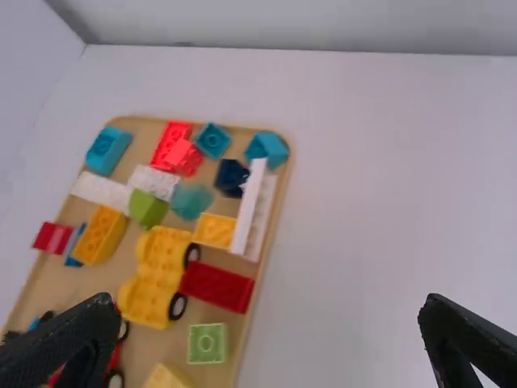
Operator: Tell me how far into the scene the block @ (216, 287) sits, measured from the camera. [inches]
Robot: about 11.5 in
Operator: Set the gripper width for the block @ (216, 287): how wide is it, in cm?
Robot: about 3.2 cm
